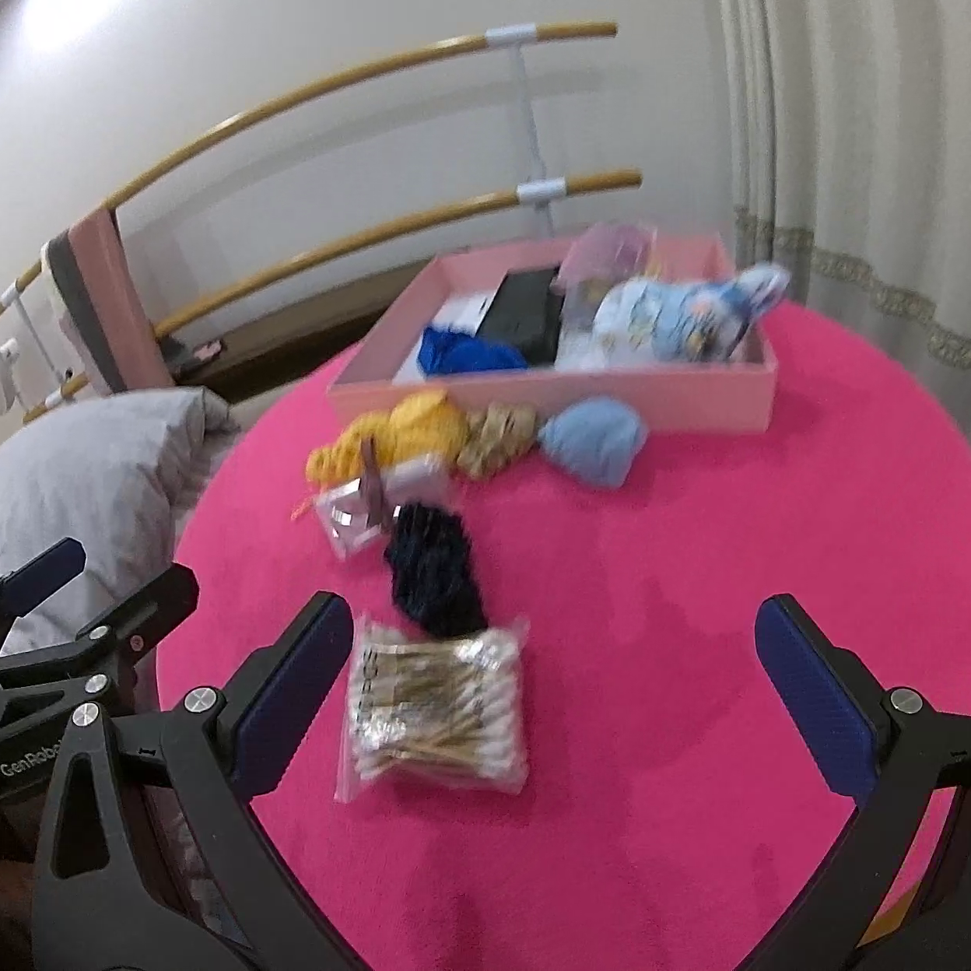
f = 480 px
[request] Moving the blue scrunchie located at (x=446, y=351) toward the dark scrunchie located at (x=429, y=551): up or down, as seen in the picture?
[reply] down
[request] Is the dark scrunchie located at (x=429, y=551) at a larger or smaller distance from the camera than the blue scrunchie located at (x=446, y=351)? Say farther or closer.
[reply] closer
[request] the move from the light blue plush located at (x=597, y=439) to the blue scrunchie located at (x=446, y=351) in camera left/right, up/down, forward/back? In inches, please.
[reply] left: 3.7, up: 2.4 and forward: 2.2
